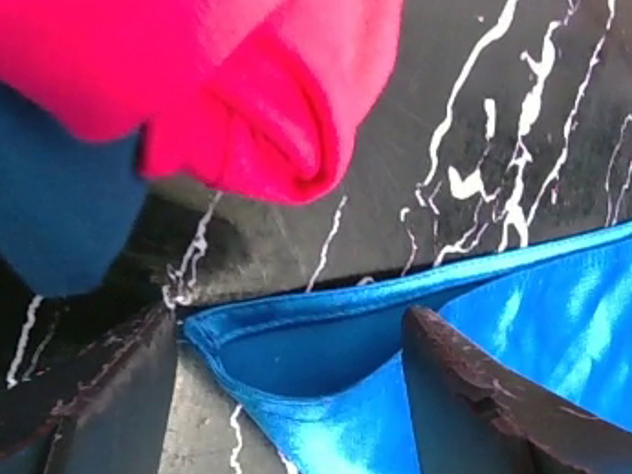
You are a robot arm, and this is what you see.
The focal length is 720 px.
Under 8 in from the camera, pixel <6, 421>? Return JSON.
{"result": true}

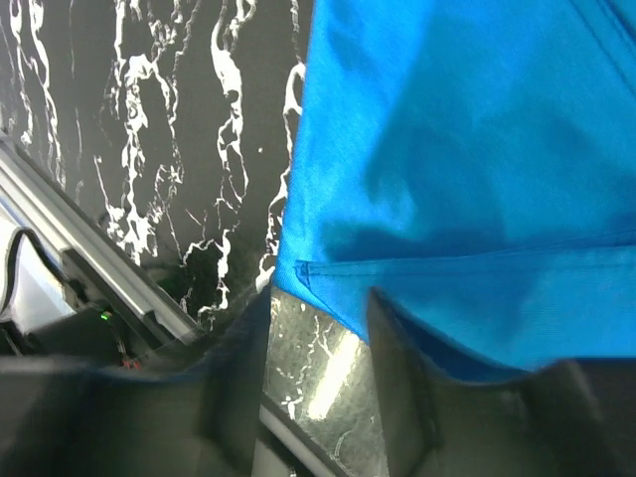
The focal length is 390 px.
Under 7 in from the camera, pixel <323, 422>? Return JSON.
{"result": false}

